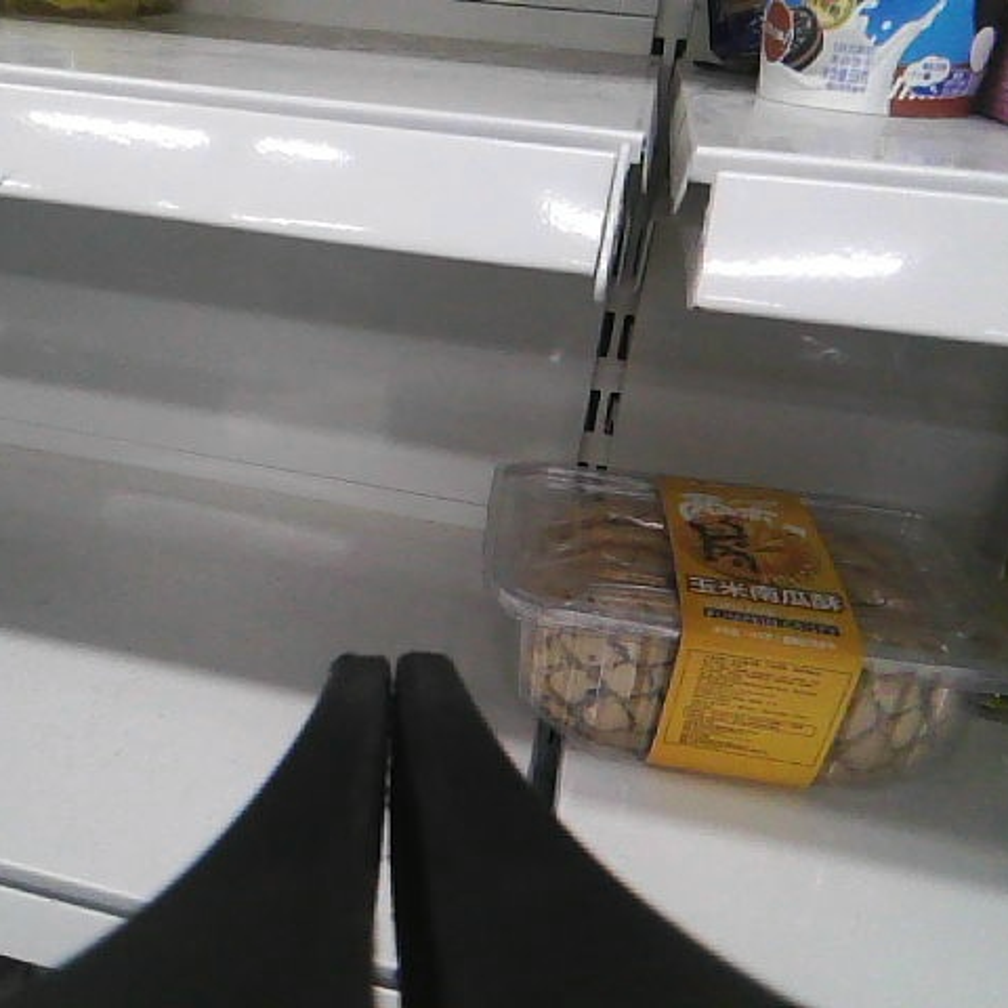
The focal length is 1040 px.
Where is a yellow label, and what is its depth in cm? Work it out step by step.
Pixel: (733, 628)
Endpoints: (682, 630), (862, 637)
Size in pixels = sqrt((862 - 682)**2 + (637 - 630)**2) = 180 px
Real size ~ 7.5 cm
Depth = focal length * real size / size in pixels = 1040 * 7.5 / 180 = 43.3 cm
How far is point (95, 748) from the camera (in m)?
0.483
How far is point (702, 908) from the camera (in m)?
0.419
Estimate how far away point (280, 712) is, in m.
0.513
